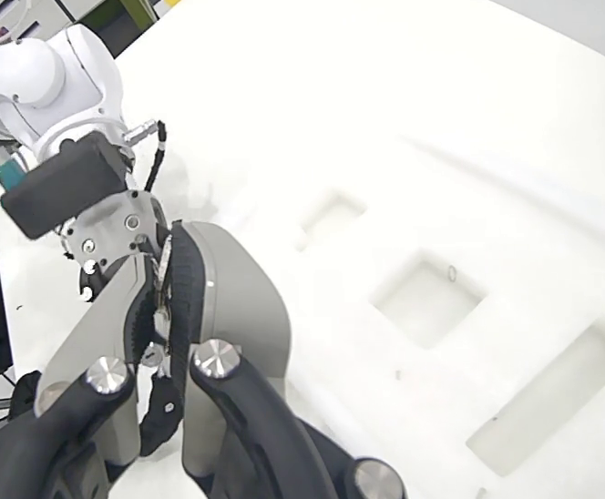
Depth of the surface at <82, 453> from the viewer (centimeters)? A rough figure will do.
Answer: The camera is 7 centimeters from the surface at <82, 453>.
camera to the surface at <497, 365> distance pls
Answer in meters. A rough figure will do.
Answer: That's 0.29 meters.
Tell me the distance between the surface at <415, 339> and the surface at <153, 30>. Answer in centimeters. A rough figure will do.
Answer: Around 57 centimeters, point to point.
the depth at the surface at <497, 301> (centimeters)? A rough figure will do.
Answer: It's 31 centimeters away.
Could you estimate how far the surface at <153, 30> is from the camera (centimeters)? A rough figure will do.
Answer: Roughly 62 centimeters from the viewpoint.
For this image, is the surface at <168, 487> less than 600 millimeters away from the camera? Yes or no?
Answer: yes
